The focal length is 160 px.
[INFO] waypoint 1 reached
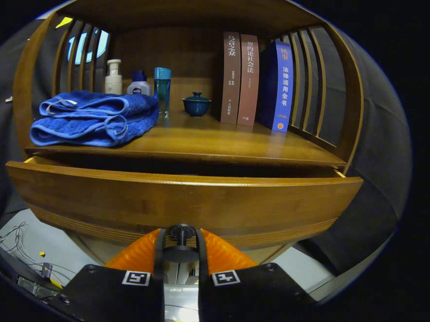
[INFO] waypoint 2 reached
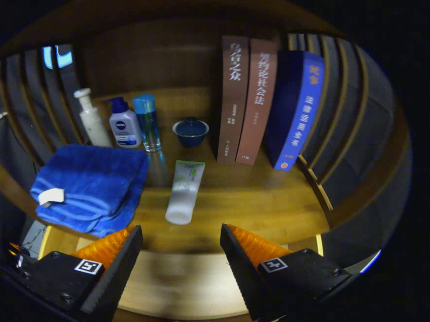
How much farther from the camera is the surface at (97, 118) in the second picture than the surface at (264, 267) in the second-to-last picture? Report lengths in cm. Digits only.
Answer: 18.6
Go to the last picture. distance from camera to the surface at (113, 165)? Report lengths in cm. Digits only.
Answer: 20.3
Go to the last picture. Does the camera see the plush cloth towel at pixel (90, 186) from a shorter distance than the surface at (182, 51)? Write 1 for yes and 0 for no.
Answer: 1
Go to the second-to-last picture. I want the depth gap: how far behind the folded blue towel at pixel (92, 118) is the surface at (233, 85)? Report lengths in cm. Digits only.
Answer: 15.5
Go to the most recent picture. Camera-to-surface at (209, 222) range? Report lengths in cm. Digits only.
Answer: 21.2
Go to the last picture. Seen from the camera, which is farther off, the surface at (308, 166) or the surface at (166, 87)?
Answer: surface at (166, 87)
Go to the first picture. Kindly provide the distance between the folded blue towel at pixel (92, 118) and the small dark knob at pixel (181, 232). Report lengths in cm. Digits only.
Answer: 17.5
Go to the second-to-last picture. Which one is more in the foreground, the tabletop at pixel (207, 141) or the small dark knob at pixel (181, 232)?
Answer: small dark knob
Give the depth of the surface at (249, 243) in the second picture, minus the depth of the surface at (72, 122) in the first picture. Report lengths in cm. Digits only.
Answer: -3.1
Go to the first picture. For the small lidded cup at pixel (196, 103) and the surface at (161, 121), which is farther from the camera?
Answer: small lidded cup at pixel (196, 103)
